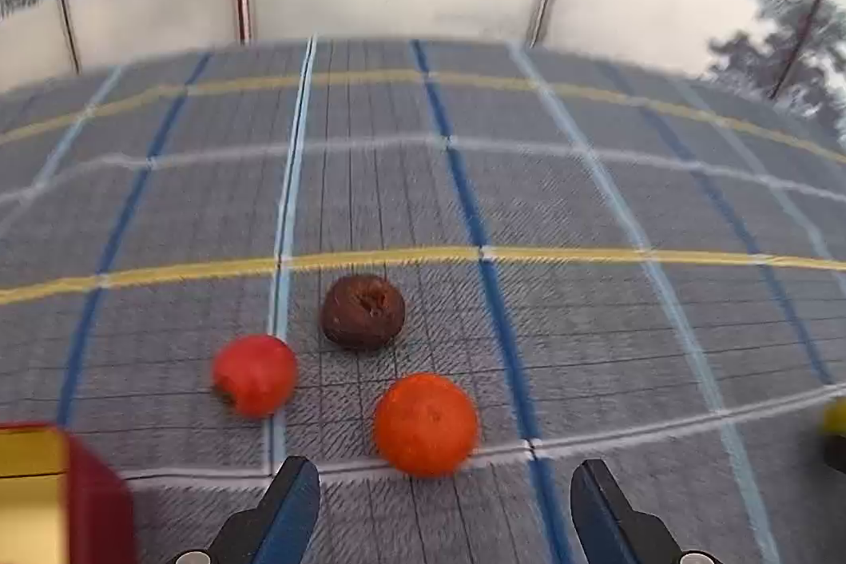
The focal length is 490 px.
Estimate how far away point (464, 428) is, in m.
0.17
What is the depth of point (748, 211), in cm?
33.5
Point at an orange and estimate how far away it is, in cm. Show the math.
Pixel: (424, 418)
Endpoints: (388, 389), (461, 462)
Apparent size = √((461 - 388)² + (462 - 389)²) = 103 px
Real size ≈ 3.7 cm
Distance = focal length · real size / apparent size = 490 · 3.7 / 103 = 17.6 cm
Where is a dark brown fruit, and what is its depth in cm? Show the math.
Pixel: (362, 313)
Endpoints: (320, 312), (404, 312)
Apparent size = 404 - 320 = 84 px
Real size ≈ 3.6 cm
Distance = focal length · real size / apparent size = 490 · 3.6 / 84 = 21.0 cm
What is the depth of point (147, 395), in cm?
18.6
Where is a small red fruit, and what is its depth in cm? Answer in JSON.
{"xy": [256, 371], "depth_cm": 17.4}
